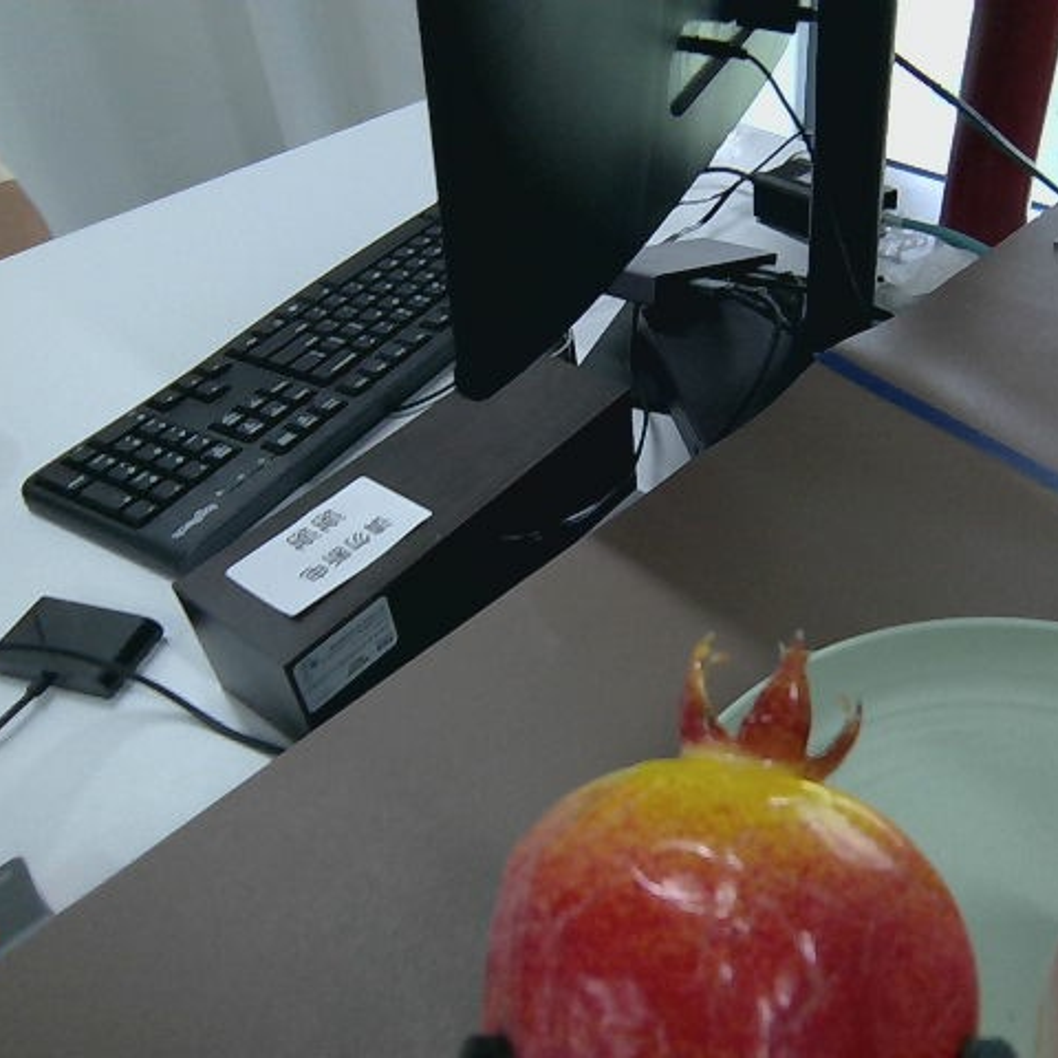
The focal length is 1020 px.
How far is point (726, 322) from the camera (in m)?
0.627
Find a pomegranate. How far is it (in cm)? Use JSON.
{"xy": [708, 902], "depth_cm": 13.2}
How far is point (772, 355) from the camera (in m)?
0.596
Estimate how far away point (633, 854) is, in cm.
14.1
